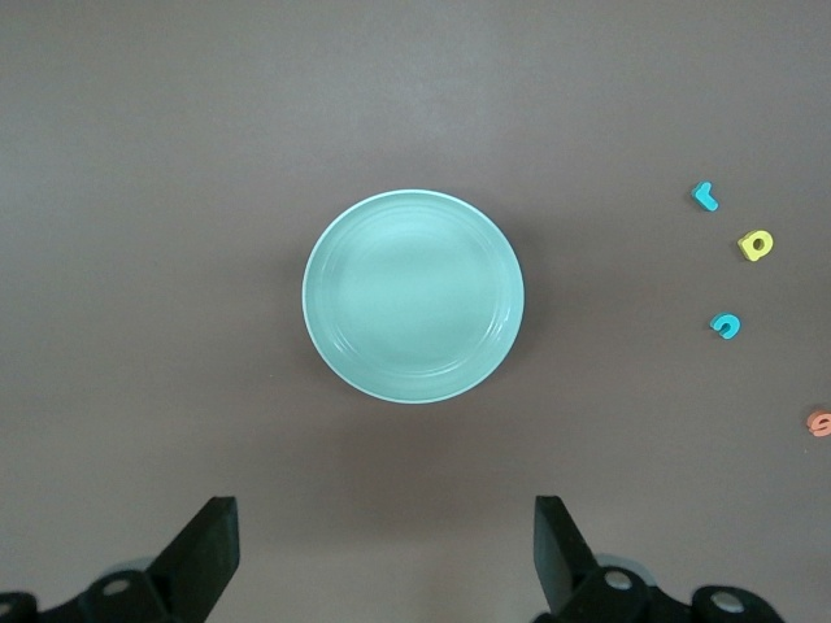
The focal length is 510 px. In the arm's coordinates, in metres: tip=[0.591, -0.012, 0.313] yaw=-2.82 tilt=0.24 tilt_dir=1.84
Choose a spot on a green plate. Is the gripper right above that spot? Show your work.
Green plate: pixel (413, 295)
Spot straight below the gripper: (411, 276)
Offset right in the picture ≈ 0.001 m
Offset up in the picture ≈ -0.018 m
Picture right, in the arm's axes = (cos(yaw), sin(yaw)) = (cos(-2.82), sin(-2.82)) = (-0.949, -0.316)
Picture up, in the arm's axes = (-sin(yaw), cos(yaw)) = (0.316, -0.949)
Move = offset right · picture right + offset up · picture up = 0.001 · (-0.949, -0.316) + (-0.018) · (0.316, -0.949) = (-0.007, 0.017) m
Goal = tip + move = (0.591, -0.012) + (-0.007, 0.017) = (0.584, 0.005) m
Length of the move = √((-0.007)² + 0.017²) = 0.018 m
Lined up (within 0.02 m)? 0.018 < 0.02, so yes
